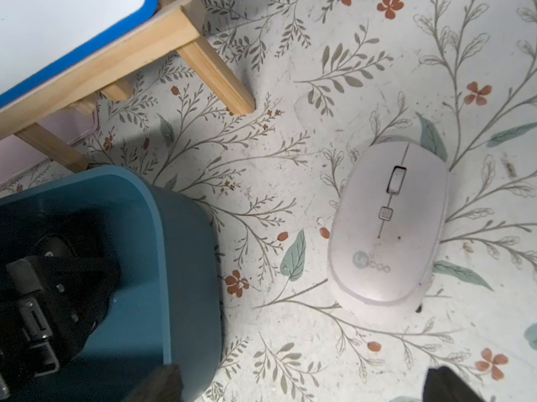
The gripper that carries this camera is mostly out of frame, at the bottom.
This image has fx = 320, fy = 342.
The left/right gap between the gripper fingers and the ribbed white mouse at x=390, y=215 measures 4 centimetres right.
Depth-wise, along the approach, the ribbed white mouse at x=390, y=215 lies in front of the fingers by 9 centimetres.
